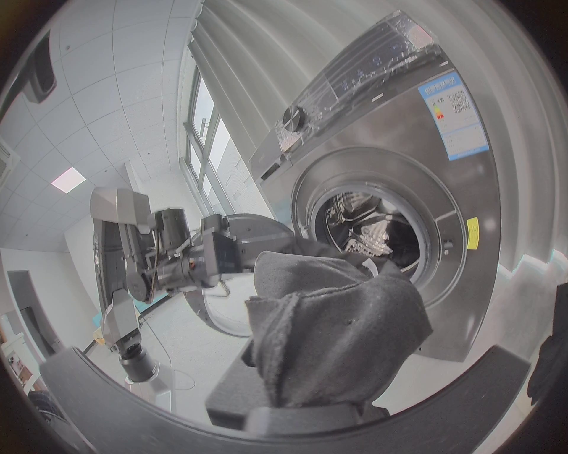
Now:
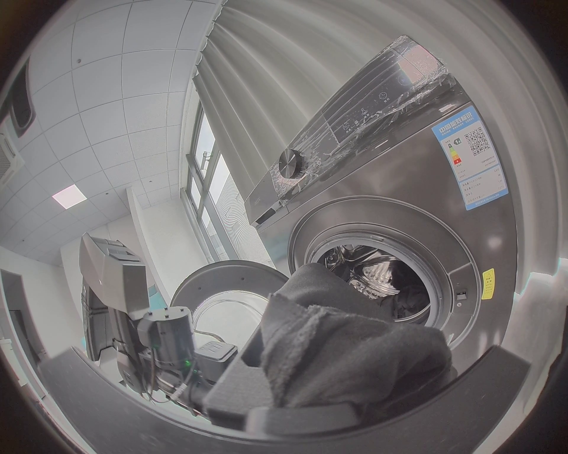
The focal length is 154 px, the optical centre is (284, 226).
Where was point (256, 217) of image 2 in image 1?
[261, 173]
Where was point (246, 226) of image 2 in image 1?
[248, 191]
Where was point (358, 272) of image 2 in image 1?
[356, 231]
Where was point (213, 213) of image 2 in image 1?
[214, 180]
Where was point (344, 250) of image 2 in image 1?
[343, 208]
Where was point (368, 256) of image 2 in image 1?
[366, 215]
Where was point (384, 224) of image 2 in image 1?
[378, 172]
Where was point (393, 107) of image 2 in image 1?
[384, 69]
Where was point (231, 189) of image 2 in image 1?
[231, 155]
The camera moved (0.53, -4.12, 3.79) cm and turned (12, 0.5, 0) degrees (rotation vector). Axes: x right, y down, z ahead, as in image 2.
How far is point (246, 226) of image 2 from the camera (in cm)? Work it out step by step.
Same point in image 1: (248, 191)
Lens distortion: small
Corrected for the turn = (248, 191) rotated by (-12, -0.5, 0) degrees = (247, 224)
Parallax in y = 224 - 226 = -2 px, too small to triangulate
Depth by eye ≈ 208.5 cm
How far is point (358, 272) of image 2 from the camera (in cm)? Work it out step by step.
Same point in image 1: (356, 231)
Lens distortion: too large to triangulate
Depth by eye ≈ 62.8 cm
